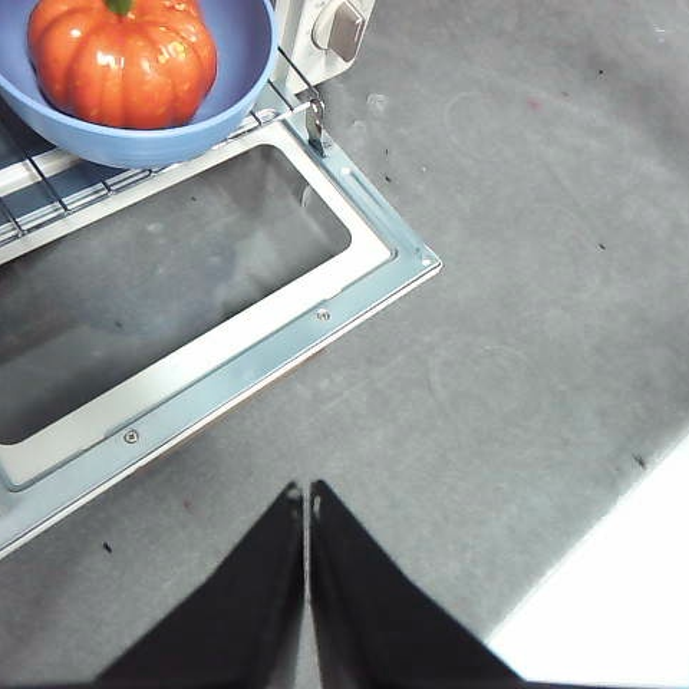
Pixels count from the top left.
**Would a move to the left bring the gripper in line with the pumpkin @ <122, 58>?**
yes

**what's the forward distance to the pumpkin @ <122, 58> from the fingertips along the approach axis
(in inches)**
7.9 inches

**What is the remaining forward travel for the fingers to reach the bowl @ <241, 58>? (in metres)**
0.251 metres

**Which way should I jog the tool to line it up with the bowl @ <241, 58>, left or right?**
left

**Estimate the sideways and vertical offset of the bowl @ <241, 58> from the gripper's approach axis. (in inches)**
left by 1.3 inches and up by 3.6 inches

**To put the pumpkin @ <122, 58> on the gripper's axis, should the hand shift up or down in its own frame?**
up

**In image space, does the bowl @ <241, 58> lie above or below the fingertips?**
above

